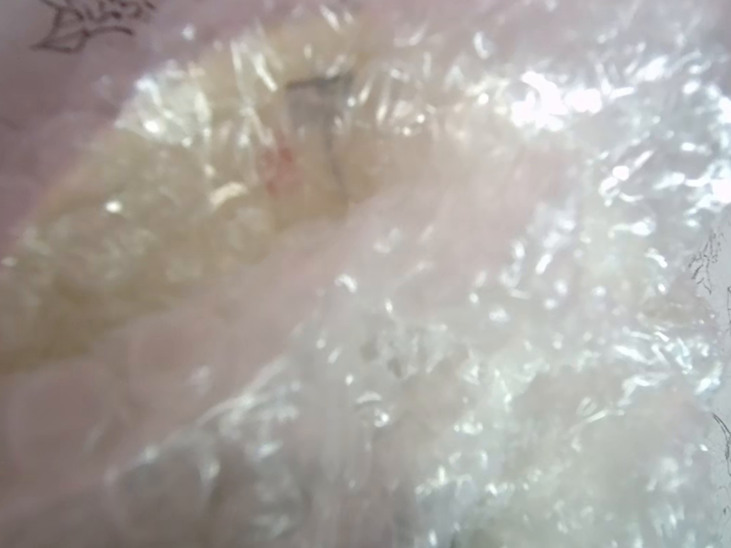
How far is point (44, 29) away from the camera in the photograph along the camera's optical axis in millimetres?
73

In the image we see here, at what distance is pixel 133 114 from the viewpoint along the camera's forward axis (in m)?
0.077

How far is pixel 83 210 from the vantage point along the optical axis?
7.5 cm

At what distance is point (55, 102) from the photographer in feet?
0.243

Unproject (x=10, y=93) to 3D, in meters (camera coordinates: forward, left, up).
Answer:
(0.072, 0.049, 0.024)

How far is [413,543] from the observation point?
3.12 inches

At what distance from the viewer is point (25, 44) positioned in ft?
0.236

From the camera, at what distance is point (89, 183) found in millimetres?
75

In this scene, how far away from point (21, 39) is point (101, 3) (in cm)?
1.2

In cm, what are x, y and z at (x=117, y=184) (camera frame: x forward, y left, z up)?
(7.6, 3.7, 1.3)

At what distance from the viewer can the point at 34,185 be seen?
73 mm

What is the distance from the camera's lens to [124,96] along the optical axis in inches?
3.02

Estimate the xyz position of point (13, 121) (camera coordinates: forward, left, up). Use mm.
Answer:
(72, 49, 20)
